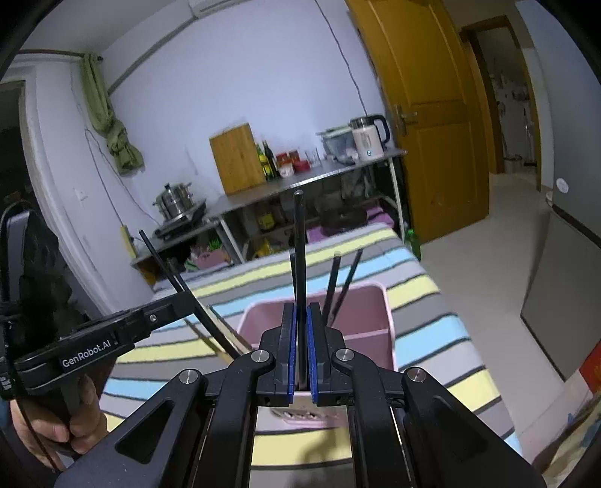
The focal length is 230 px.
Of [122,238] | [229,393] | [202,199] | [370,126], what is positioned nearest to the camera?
[229,393]

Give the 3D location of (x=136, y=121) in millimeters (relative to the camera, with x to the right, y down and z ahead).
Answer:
(-1247, -1008, 1240)

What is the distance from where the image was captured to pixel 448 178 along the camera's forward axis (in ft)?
4.263

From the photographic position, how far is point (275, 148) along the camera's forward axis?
1491mm

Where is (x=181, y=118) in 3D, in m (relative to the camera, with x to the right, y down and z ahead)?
(-0.846, -0.961, 1.312)

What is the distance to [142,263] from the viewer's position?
52.93 inches

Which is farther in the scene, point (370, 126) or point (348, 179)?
point (348, 179)

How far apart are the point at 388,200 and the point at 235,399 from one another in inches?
60.54

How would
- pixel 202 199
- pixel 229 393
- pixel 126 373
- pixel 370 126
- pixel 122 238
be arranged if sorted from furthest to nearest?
pixel 202 199, pixel 122 238, pixel 370 126, pixel 126 373, pixel 229 393

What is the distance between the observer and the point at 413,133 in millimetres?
1143

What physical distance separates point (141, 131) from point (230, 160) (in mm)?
815

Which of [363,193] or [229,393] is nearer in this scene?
[229,393]

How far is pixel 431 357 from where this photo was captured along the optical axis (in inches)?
9.62

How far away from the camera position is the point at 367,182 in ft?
4.937

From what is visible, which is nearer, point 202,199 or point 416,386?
point 416,386

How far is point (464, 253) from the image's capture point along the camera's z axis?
129.9 cm

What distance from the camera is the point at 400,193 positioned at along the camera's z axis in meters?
1.398

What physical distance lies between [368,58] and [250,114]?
3.193 ft

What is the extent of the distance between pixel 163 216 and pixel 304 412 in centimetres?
149.3

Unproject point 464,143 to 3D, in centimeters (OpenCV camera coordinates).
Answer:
(116.3, -76.2, 117.7)

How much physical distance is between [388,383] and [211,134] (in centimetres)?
172.2

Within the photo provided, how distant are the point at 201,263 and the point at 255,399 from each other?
1385mm

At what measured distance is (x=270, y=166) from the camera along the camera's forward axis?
4.908 feet
